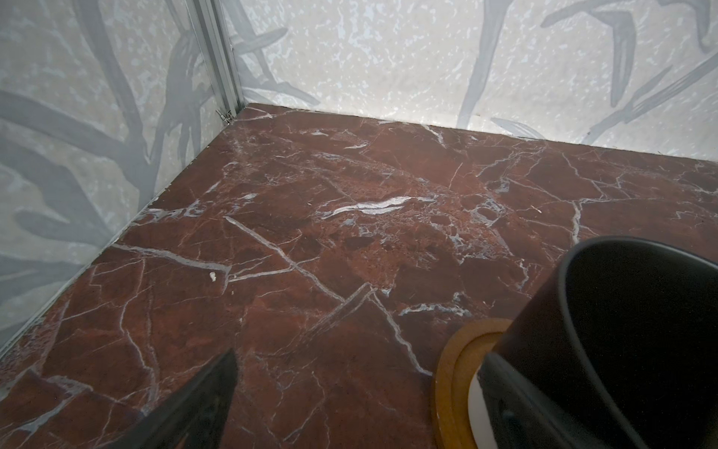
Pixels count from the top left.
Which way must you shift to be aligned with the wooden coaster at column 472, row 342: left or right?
Right.
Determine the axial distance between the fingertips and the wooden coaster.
5.5 cm in the pointing direction.
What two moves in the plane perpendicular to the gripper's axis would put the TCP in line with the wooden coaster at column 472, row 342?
Go 7.8 cm right and 5.4 cm down.
